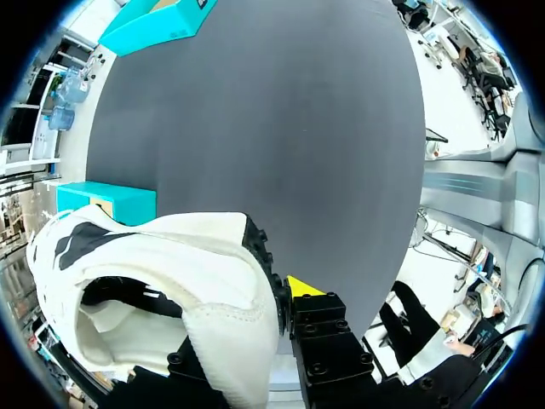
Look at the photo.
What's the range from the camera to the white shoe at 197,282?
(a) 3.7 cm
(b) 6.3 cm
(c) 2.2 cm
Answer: (b)
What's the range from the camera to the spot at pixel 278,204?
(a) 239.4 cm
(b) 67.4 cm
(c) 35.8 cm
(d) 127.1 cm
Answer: (c)
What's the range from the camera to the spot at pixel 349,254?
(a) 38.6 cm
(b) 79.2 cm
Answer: (a)
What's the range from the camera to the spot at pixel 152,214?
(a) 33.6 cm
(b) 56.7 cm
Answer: (a)
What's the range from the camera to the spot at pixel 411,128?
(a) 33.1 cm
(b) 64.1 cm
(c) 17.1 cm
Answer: (a)
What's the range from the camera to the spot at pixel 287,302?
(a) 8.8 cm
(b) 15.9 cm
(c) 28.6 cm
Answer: (a)
